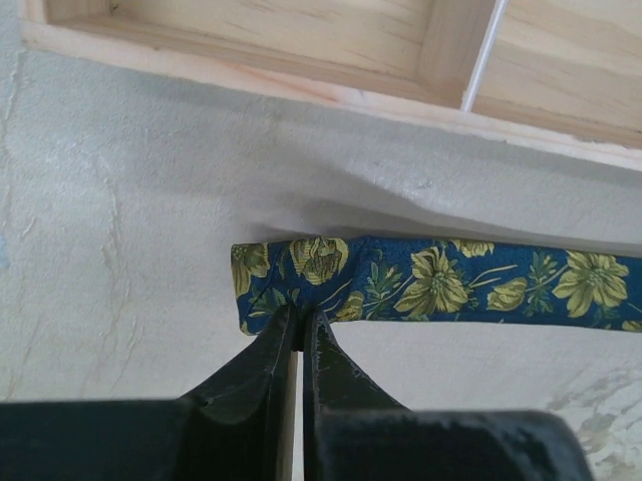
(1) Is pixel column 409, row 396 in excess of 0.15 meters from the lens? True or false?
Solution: True.
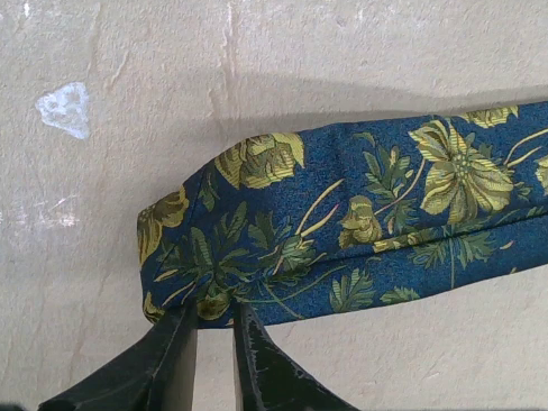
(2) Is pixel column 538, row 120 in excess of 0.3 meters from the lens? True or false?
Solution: False.
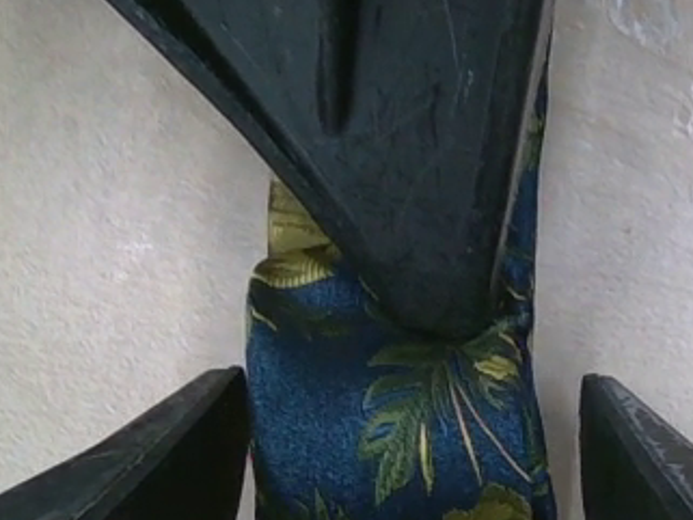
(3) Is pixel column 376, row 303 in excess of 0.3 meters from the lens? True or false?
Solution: False.
